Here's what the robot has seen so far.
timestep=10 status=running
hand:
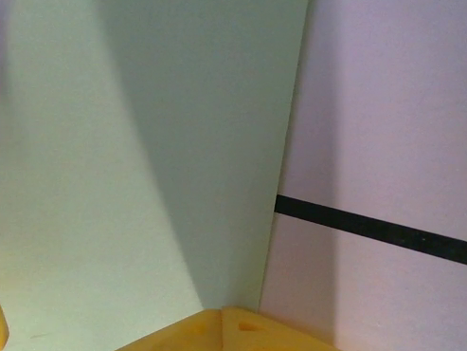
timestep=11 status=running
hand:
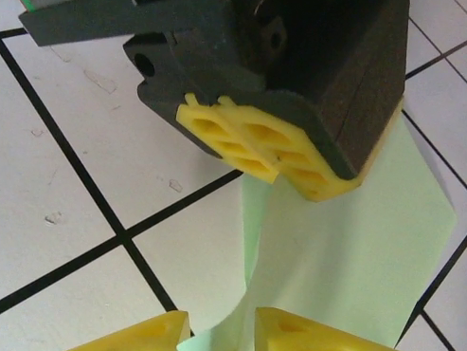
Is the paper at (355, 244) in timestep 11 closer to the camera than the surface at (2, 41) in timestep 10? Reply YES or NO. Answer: NO.
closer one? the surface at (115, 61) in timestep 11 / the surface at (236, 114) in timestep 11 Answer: The surface at (236, 114) in timestep 11.
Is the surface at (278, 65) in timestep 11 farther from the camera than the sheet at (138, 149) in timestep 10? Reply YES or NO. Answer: NO.
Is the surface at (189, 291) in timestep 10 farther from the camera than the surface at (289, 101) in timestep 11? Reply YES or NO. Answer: YES.
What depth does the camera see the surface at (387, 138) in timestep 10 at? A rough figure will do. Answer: 3 inches.
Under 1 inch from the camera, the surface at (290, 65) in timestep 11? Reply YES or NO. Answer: NO.
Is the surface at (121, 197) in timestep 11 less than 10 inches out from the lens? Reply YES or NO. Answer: YES.
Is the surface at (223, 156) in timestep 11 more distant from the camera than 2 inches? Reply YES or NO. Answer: YES.
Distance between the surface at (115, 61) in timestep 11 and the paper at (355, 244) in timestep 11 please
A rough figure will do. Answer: 6 inches.
